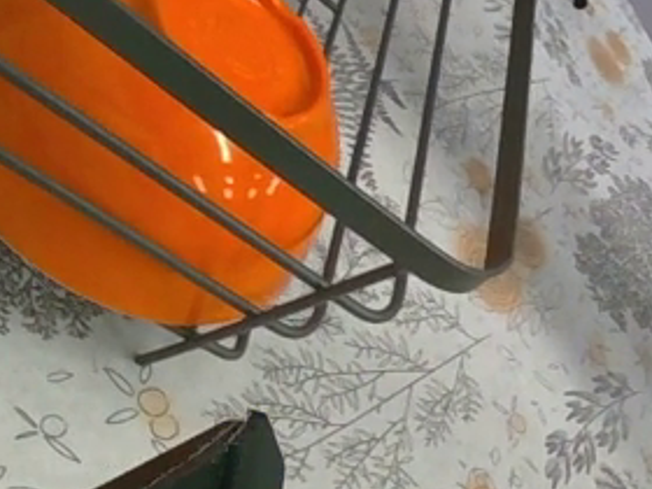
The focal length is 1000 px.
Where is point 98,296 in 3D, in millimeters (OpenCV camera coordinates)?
(-55, 14, 277)

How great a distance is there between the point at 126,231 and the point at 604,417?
27.8 centimetres

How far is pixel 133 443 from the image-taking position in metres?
0.299

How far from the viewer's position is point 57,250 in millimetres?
272

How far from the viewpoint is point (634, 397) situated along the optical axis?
0.489 m

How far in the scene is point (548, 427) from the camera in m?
0.429

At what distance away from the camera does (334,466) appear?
341 mm

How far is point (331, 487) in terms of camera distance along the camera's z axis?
33.5 cm

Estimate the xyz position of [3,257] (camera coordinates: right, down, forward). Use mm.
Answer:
(-85, 4, 304)

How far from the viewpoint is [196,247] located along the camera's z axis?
0.271 metres

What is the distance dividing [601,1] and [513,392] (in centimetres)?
41.3

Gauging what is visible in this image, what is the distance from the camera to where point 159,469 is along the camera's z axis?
0.414 ft

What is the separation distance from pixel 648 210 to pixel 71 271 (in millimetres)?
424

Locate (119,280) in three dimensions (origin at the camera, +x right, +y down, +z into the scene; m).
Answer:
(-0.050, 0.010, 0.273)

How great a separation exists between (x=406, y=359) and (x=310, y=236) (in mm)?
112

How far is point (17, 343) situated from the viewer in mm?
293

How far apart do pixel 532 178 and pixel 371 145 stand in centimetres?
12.0
